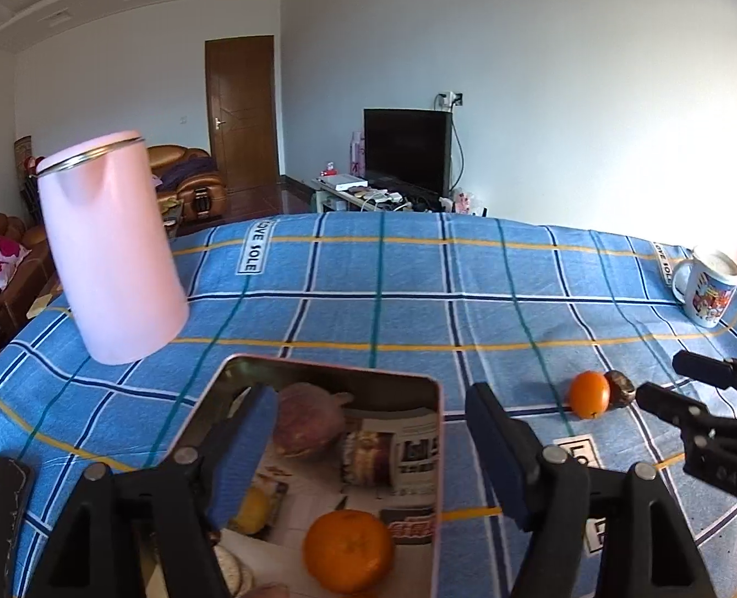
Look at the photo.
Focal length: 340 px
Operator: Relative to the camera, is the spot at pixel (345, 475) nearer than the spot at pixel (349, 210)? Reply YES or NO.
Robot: YES
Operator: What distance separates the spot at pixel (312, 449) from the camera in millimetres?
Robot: 180 mm
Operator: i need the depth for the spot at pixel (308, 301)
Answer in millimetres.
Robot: 358 mm
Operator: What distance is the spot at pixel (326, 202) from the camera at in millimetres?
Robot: 2367 mm
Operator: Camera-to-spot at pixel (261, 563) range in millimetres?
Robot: 136 mm
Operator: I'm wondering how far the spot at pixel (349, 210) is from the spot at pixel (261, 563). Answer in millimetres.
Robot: 2027 mm
